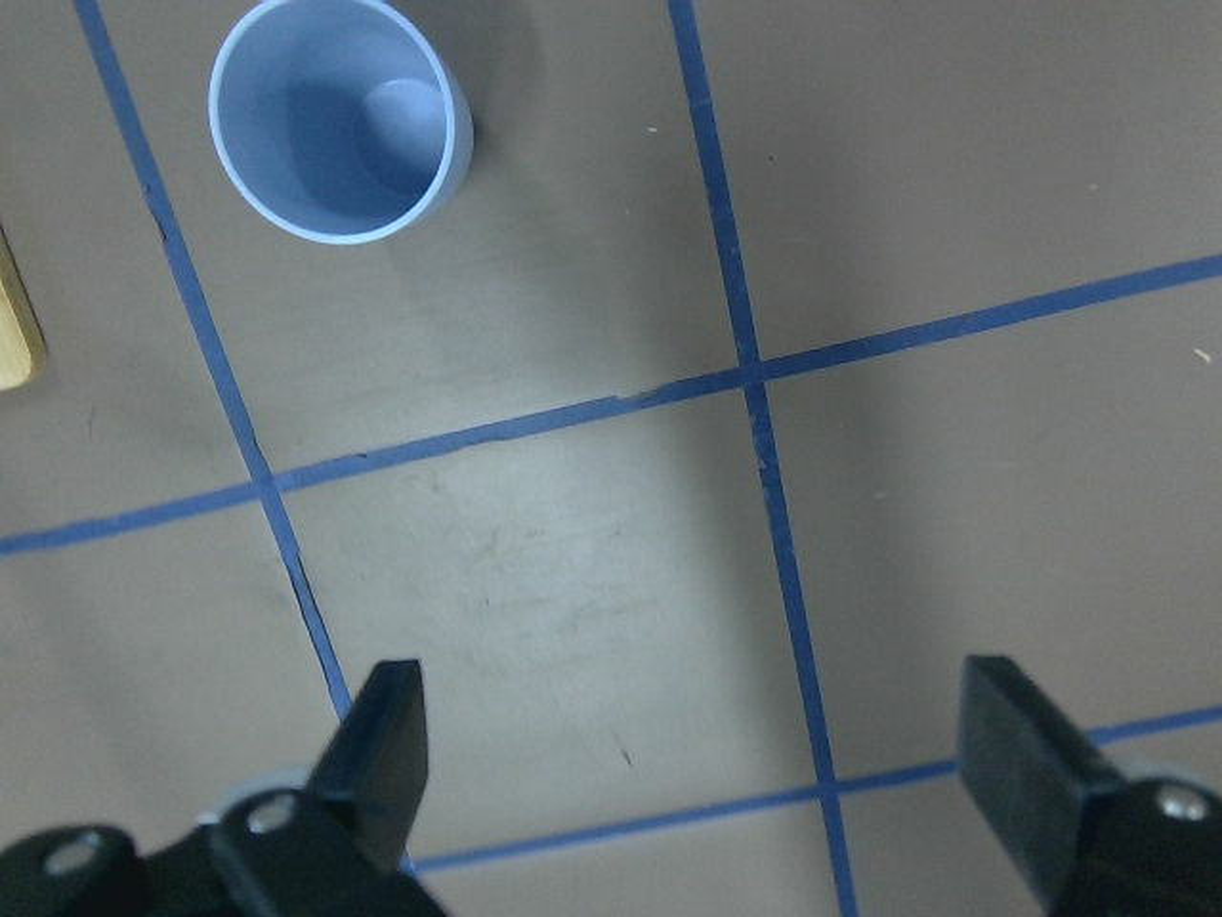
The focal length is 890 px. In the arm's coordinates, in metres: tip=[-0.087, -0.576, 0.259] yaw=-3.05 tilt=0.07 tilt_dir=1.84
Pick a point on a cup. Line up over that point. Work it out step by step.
Cup: pixel (337, 109)
Spot straight below the gripper: (656, 384)
Error right in the image ≈ -0.128 m
Error up in the image ≈ 0.119 m
Image right, in the arm's axes = (cos(yaw), sin(yaw)) = (cos(-3.05), sin(-3.05)) = (-0.996, -0.091)
Image up, in the arm's axes = (-sin(yaw), cos(yaw)) = (0.091, -0.996)
Move = error right × image right + error up × image up = -0.128 × (-0.996, -0.091) + 0.119 × (0.091, -0.996) = (0.138, -0.107) m
Goal = tip + move = (-0.087, -0.576) + (0.138, -0.107) = (0.051, -0.683) m
Length of the move = √(0.138² + (-0.107)²) = 0.175 m
Lined up before the move (within 0.02 m)? 0.175 ≥ 0.02, so no
